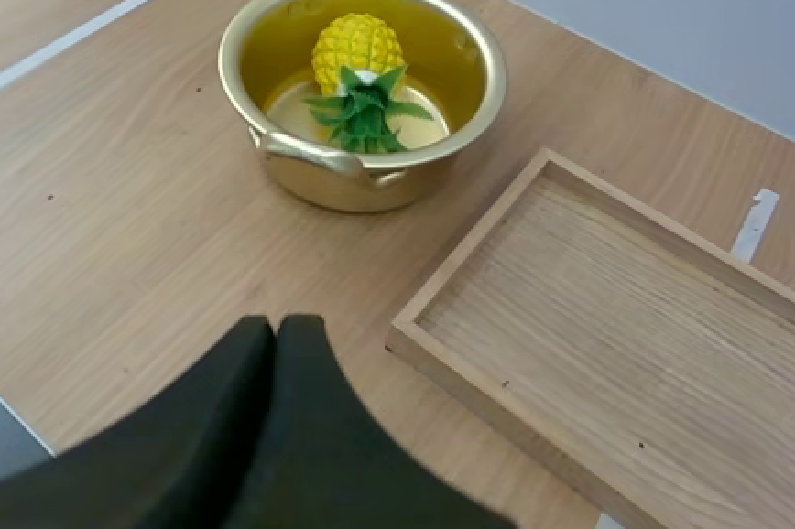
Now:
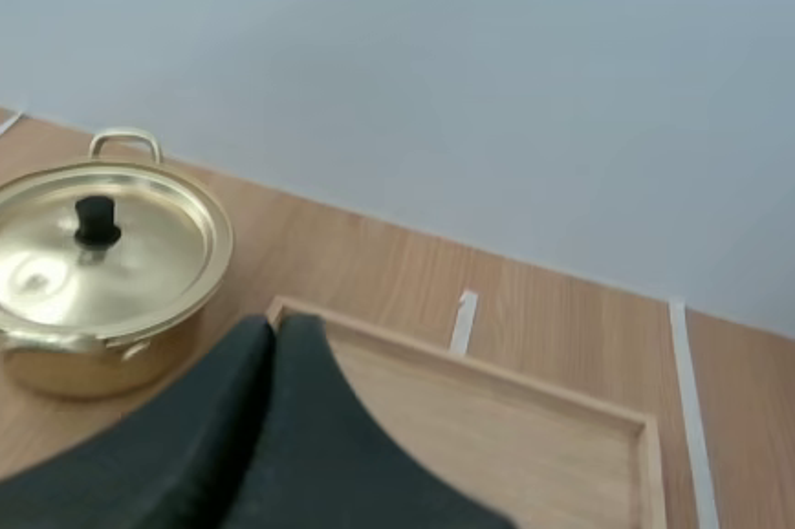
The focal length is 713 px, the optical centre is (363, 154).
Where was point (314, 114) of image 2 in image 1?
out of view
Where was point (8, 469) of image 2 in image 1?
[255, 260]
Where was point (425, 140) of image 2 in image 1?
out of view
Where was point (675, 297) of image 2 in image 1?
out of view
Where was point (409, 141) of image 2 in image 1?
out of view
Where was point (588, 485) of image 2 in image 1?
out of view
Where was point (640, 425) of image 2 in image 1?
out of view
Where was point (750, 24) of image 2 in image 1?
out of view
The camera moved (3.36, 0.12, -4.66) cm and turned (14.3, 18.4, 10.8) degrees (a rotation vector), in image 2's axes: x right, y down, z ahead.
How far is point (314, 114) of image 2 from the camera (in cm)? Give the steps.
Match in image 1: out of view, so can't triangulate
Depth by eye ≈ 59.8 cm
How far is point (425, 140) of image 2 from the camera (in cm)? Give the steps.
Match in image 1: out of view, so can't triangulate
Depth by eye ≈ 58.2 cm
